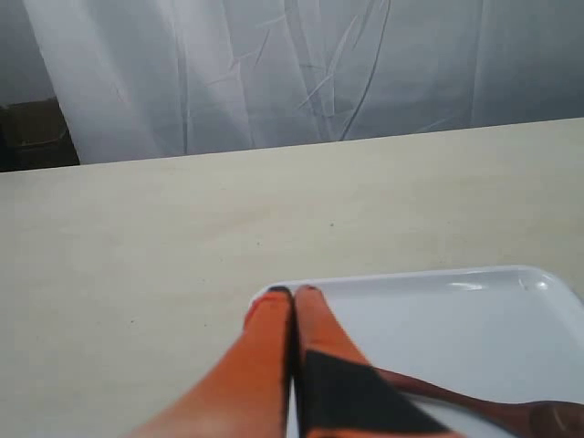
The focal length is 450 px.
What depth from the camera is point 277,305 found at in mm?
103

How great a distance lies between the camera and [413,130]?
807 mm

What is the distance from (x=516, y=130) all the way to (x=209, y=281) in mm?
515

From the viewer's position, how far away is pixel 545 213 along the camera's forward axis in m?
0.478

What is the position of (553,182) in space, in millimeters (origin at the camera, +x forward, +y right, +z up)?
(530, 307, 18)

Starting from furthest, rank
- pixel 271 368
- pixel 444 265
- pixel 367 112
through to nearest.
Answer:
pixel 367 112 → pixel 444 265 → pixel 271 368

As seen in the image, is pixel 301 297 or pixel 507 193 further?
pixel 507 193

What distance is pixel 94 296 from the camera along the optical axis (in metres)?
0.421

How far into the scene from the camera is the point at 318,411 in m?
0.065

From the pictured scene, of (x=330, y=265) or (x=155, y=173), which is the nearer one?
(x=330, y=265)

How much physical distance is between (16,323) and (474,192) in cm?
48.7

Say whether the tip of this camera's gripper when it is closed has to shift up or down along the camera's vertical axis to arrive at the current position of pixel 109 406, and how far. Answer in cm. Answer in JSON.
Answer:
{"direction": "down", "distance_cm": 11.3}

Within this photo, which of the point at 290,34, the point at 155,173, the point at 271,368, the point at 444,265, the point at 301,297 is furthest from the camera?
the point at 290,34

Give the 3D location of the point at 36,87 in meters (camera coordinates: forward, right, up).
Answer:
(0.887, -0.495, 0.218)

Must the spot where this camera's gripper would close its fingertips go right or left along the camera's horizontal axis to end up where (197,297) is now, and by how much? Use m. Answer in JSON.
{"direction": "left", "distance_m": 0.086}

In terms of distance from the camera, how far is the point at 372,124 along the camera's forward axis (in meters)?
0.798

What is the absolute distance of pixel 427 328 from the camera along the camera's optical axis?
35.3 centimetres

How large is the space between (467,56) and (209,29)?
423 millimetres

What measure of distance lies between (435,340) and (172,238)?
0.291 meters

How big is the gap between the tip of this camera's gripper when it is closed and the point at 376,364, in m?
0.234

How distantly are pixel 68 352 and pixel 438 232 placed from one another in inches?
13.99

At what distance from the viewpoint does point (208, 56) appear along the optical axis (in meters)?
0.729

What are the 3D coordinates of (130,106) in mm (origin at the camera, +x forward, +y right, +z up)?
(757, -269, 155)

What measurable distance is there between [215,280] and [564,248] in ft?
1.074

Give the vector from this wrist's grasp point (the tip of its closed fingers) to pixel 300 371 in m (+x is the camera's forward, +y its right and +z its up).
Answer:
(-0.026, 0.000, -0.004)

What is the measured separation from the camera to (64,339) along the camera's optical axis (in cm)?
37.6

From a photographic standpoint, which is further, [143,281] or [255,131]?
[255,131]
